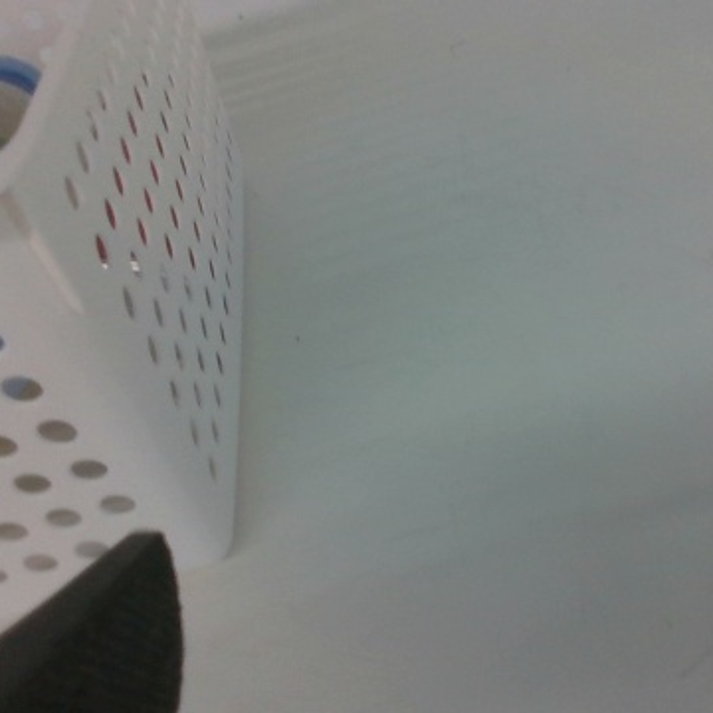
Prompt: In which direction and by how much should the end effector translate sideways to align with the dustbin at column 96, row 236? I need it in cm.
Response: It comes to 8.3 cm left.

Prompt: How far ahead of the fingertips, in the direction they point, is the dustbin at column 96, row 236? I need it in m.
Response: The dustbin at column 96, row 236: 0.109 m.

